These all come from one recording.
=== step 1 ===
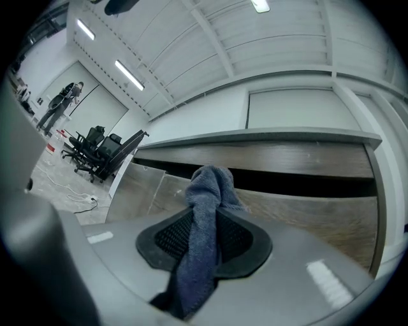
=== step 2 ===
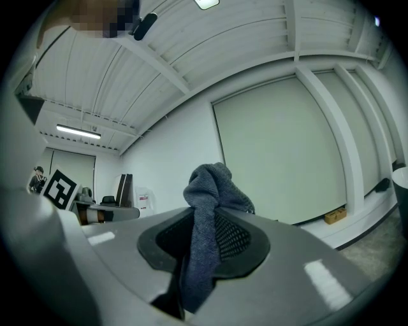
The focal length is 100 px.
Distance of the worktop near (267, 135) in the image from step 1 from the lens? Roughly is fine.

124 millimeters

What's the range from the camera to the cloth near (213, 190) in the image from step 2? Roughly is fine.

101 millimeters

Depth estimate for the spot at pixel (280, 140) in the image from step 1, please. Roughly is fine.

115 millimeters

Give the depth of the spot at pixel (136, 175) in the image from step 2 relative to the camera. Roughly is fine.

2133 millimeters

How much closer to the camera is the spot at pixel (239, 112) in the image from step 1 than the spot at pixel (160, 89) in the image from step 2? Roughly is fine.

221 millimeters

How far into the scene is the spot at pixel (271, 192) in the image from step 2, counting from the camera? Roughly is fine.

967 millimeters

